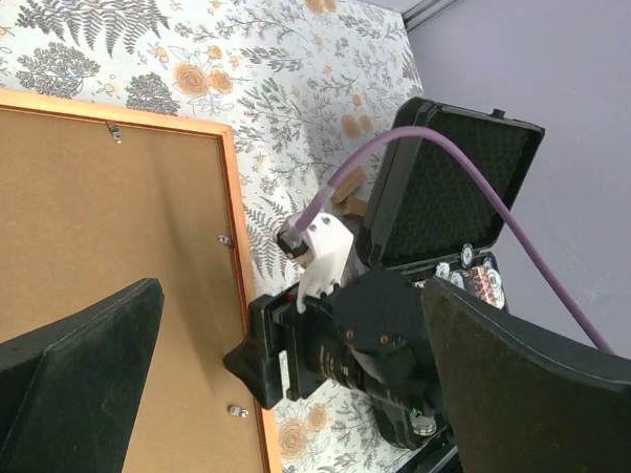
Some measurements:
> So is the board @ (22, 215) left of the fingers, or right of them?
The board? left.
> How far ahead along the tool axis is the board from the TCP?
Something like 15.7cm.
